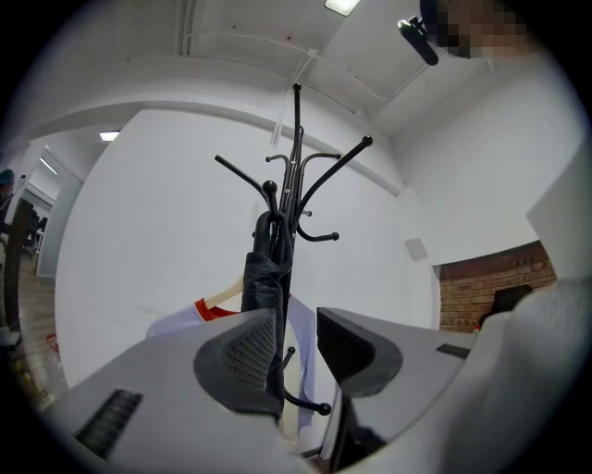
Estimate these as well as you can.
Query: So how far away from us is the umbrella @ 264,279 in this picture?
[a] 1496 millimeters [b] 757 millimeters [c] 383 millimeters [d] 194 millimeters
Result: d
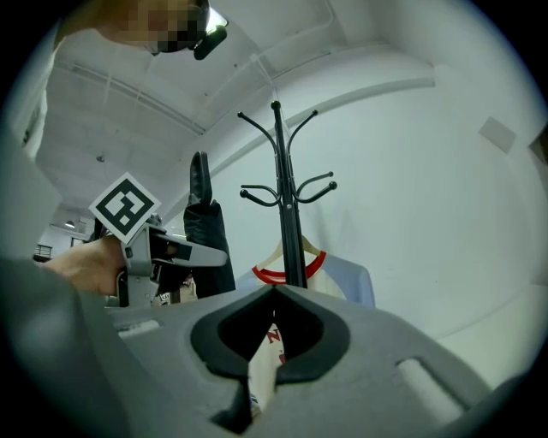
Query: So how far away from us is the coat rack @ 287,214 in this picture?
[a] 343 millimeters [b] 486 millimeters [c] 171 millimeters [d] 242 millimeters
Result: a
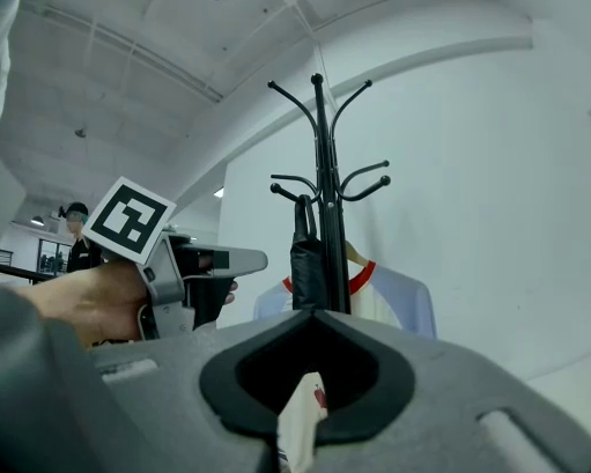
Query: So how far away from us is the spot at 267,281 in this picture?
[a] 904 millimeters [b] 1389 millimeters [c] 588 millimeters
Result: a
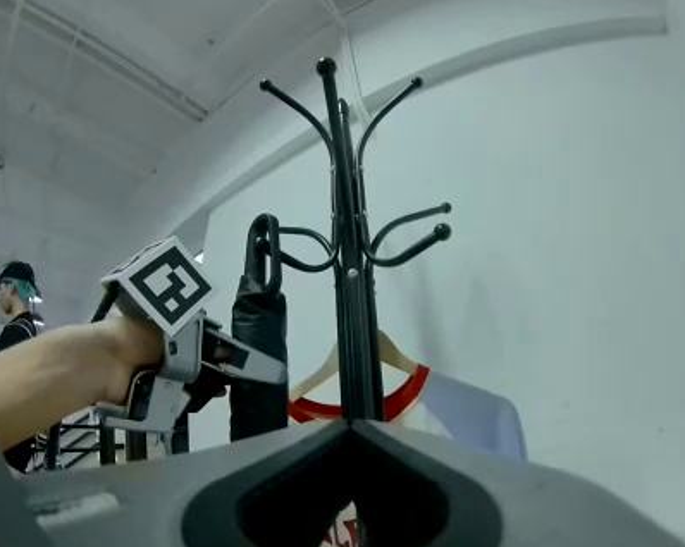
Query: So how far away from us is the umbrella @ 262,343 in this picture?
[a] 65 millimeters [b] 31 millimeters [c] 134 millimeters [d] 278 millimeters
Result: d
